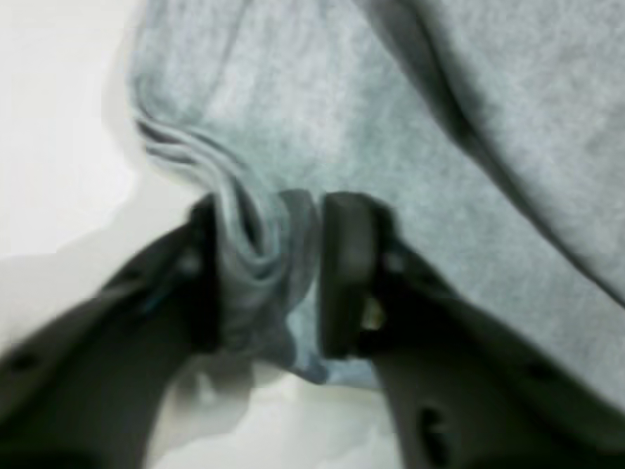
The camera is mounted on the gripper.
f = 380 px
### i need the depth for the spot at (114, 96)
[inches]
approx. 3.8in

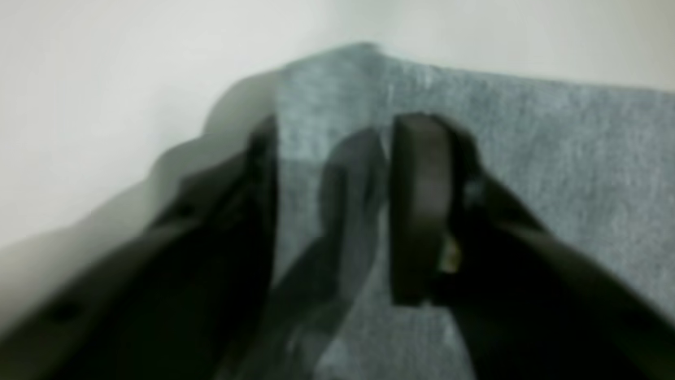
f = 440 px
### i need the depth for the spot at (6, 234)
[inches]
approx. 4.1in

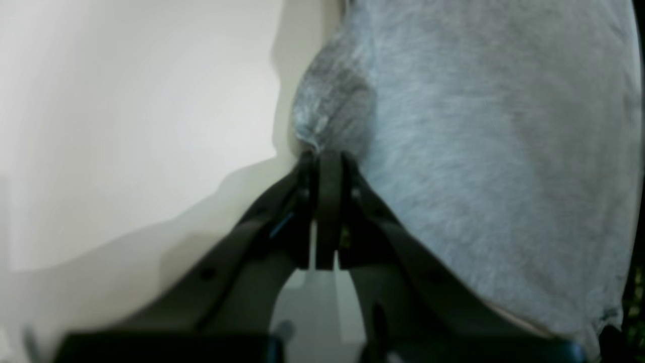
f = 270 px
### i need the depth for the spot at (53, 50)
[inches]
approx. 3.1in

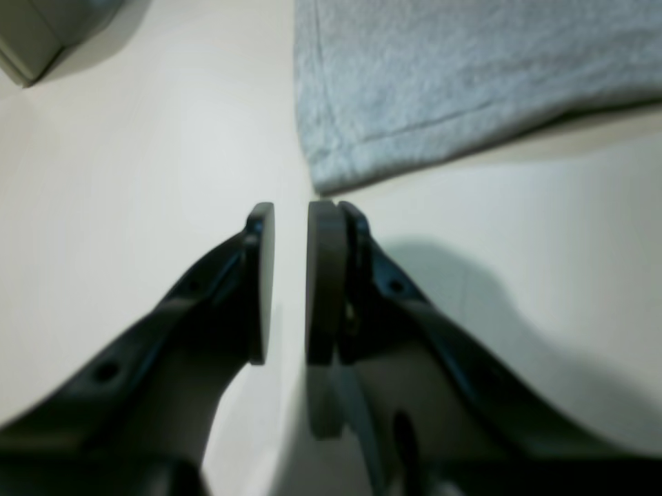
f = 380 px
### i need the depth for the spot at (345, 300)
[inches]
approx. 3.7in

